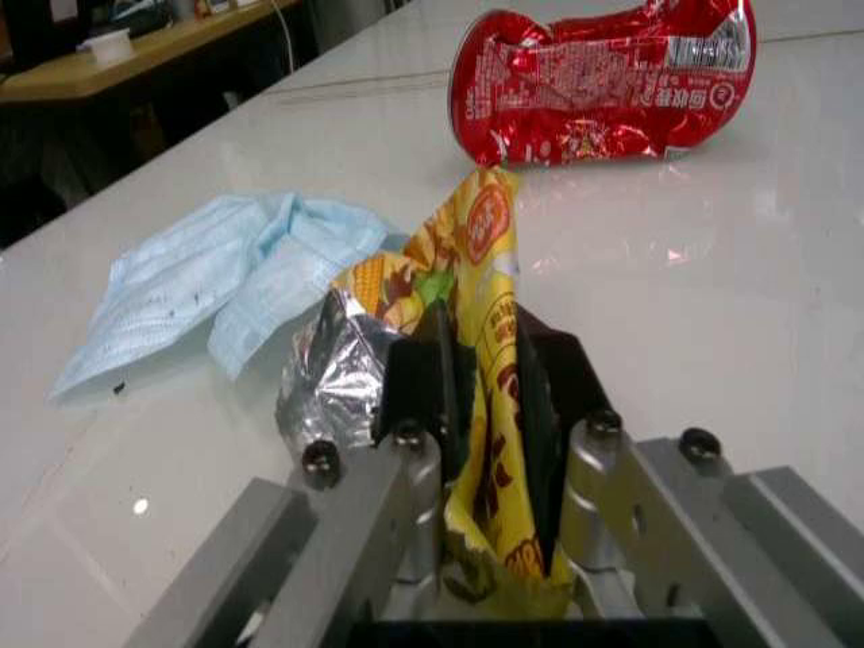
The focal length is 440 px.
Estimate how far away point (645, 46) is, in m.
0.183
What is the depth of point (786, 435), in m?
0.107
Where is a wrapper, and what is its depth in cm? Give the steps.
Pixel: (645, 80)
Endpoints: (450, 93), (751, 72)
Span in the image = sqrt((751 - 450)^2 + (93 - 72)^2) = 302 px
Physical span ≈ 12.6 cm
Distance = focal length * physical span / span in the image = 440 * 12.6 / 302 = 18.4 cm
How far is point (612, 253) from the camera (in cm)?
16.5
